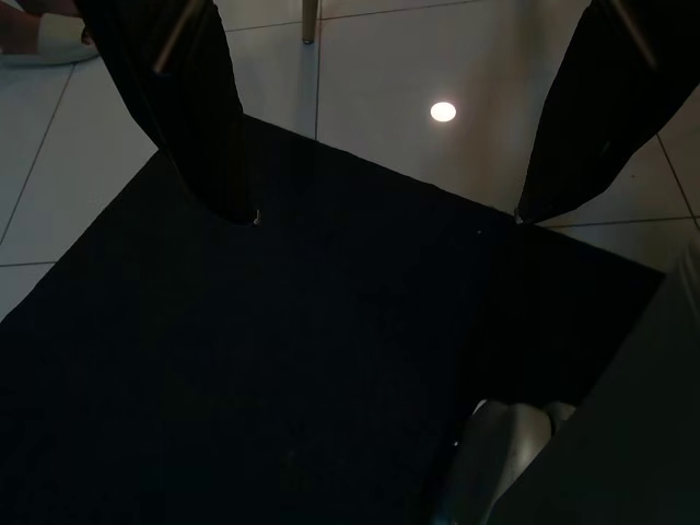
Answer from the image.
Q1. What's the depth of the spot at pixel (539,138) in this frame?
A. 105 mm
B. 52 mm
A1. A

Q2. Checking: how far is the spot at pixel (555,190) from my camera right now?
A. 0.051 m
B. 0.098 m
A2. B

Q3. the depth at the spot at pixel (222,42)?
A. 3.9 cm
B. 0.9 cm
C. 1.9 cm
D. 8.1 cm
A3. D

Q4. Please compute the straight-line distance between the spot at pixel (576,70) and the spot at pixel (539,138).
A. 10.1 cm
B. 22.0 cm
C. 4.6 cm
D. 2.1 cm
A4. D

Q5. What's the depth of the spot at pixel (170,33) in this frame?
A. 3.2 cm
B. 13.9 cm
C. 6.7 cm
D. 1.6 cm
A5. C

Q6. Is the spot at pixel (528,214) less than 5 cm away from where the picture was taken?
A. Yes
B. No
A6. B

